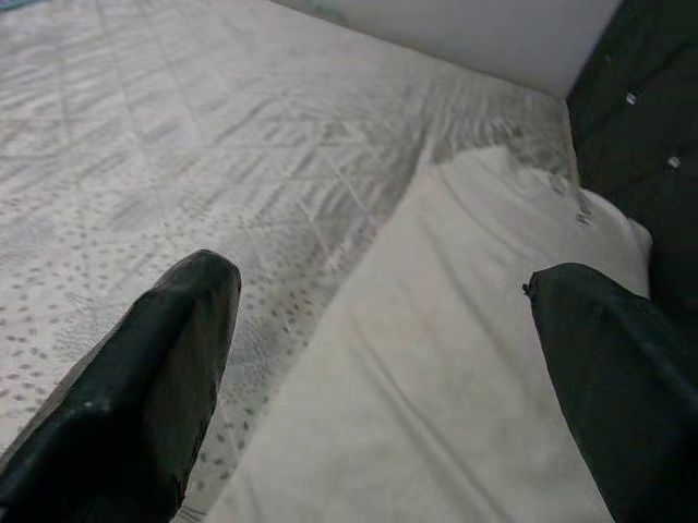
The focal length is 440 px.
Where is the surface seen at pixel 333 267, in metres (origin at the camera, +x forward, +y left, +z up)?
(0.587, 0.024, -0.015)

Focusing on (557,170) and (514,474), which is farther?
(557,170)

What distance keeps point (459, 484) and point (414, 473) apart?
28 mm

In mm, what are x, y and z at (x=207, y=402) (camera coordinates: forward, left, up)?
(84, 27, -28)

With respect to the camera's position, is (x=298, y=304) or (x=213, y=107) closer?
(x=298, y=304)

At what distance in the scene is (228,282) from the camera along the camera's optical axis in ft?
0.310

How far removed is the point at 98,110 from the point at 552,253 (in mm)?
718

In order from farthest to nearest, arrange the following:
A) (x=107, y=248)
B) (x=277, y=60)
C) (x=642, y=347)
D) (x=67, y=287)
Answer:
(x=277, y=60)
(x=107, y=248)
(x=67, y=287)
(x=642, y=347)

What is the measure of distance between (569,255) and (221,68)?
31.05 inches

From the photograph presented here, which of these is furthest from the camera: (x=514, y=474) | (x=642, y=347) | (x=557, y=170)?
(x=557, y=170)

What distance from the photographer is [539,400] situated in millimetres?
312

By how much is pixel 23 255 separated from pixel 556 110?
1.143 meters

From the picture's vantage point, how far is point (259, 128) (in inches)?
31.02

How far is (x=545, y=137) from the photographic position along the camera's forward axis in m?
0.998

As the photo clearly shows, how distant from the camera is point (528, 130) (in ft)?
3.309

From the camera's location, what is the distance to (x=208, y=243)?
567mm

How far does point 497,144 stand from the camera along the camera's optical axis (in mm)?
933

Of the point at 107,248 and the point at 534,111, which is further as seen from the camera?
the point at 534,111

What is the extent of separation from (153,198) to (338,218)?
0.259 meters

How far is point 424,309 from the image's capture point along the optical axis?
1.211ft

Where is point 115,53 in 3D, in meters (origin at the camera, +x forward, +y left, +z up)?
(0.871, 0.466, 0.399)

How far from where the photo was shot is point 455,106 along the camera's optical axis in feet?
3.357

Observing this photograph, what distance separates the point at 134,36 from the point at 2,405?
2.737 feet
